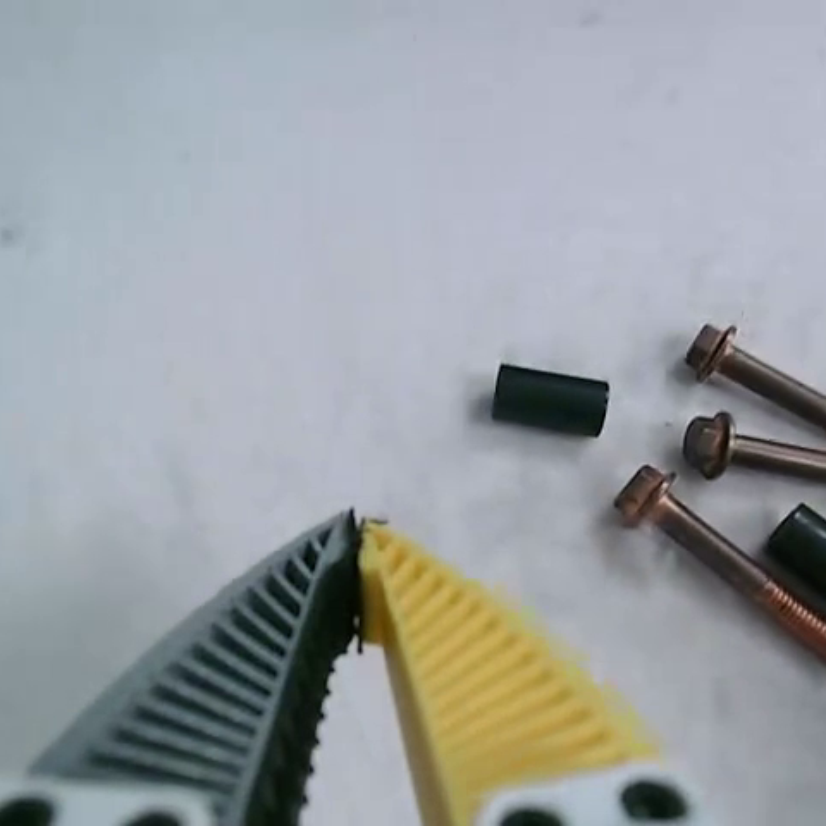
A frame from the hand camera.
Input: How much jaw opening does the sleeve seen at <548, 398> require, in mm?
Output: roughly 16 millimeters
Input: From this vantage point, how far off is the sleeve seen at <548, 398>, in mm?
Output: roughly 217 millimeters
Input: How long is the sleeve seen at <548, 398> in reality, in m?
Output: roughly 0.03 meters
